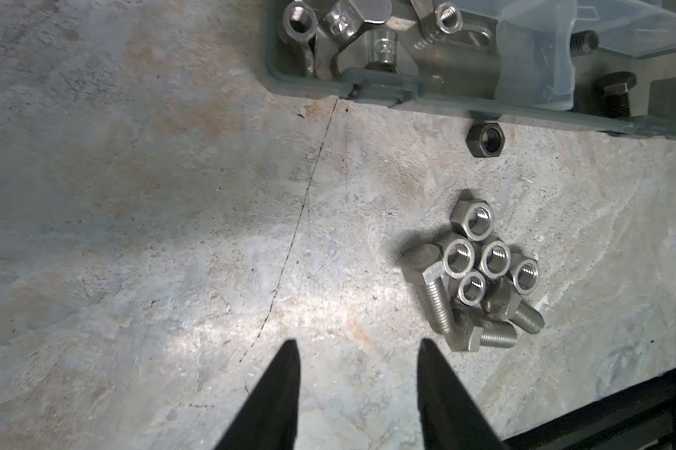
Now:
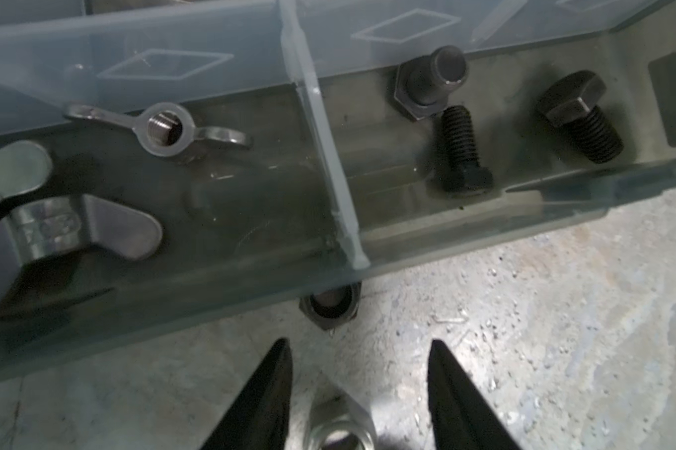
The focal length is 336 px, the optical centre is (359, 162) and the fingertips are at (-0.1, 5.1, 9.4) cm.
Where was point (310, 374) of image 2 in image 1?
[460, 182]
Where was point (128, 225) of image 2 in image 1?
[407, 61]
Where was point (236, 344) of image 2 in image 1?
[431, 153]
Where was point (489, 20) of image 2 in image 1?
[605, 25]
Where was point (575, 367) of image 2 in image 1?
[572, 225]
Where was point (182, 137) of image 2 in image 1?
[456, 25]
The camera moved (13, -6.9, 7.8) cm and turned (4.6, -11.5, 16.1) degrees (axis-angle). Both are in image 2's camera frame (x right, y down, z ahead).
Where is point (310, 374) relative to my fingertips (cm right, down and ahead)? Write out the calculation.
Match in image 1: (460, 182)
Lens distortion: small
With the camera's turn undone = (460, 182) rotated by (-4.6, 11.5, -16.1) degrees = (545, 170)
Parallax in x = 545 − 310 = 235 px
Pixels from centre = 545 − 359 = 186 px
Depth = (focal length × move right − pixels from centre × move ahead) ÷ parallax = (336 × 13 − 186 × 7.8) ÷ 235 = (4368 − 1450.8) ÷ 235 = 2917.2 ÷ 235 = 12.4 cm
Right of the camera ≈ -1.8 cm
Down from the camera ≈ 7.3 cm
Offset = (right, down, depth) − fingertips = (-1.8, 7.3, 12.4) − (-0.1, 5.1, 9.4) = (-1.7, 2.2, 3.0) cm
Is that point where the fingertips would close? no
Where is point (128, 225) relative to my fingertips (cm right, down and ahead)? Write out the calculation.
Match in image 1: (407, 61)
Lens distortion: small
With the camera's turn undone = (407, 61) rotated by (-4.6, 11.5, -16.1) degrees = (449, 67)
Parallax in x = 449 − 128 = 321 px
Pixels from centre = 449 − 359 = 90 px
Depth = (focal length × move right − pixels from centre × move ahead) ÷ parallax = (336 × 13 − 90 × 7.8) ÷ 321 = (4368 − 702) ÷ 321 = 3666 ÷ 321 = 11.4 cm
Right of the camera = (x − centre x) × depth ÷ focal length = (128 − 359) × 11.4 ÷ 336 = -7.8 cm
Down from the camera = (y − centre y) × depth ÷ focal length = (225 − 162) × 11.4 ÷ 336 = 2.1 cm
Offset = (right, down, depth) − fingertips = (-7.8, 2.1, 11.4) − (-0.1, 5.1, 9.4) = (-7.7, -3.0, 2.0) cm
Is that point where the fingertips would close? no
